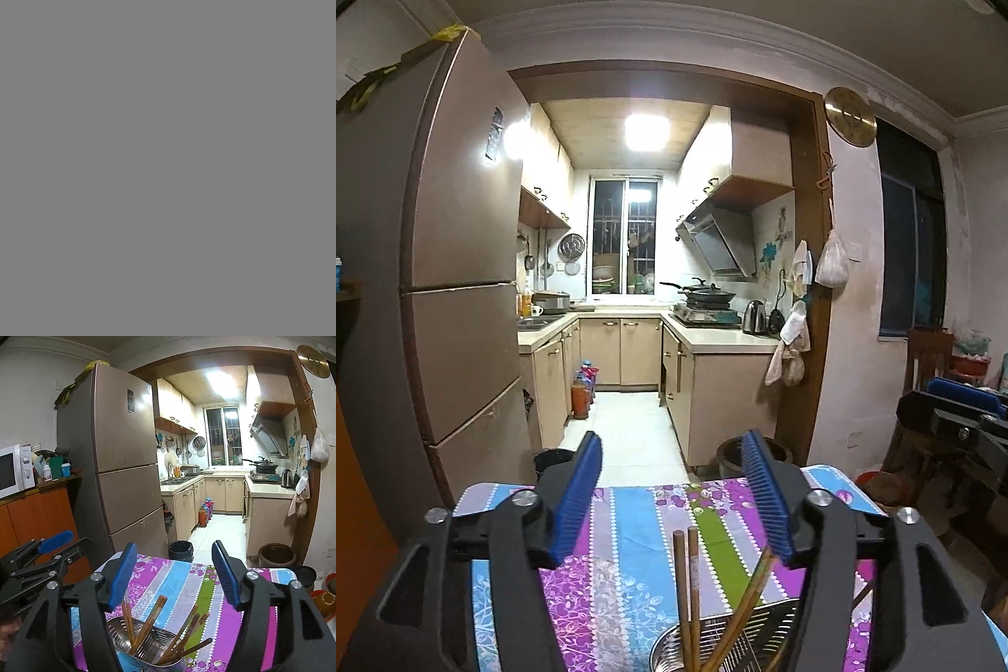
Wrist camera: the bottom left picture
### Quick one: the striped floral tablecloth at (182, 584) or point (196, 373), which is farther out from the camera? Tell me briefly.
The farther one is point (196, 373).

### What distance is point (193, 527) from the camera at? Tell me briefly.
About 2.57 metres.

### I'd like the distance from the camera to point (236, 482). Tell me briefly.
About 2.66 metres from the camera.

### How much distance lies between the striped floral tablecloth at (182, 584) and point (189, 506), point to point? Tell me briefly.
Just about 1.68 metres.

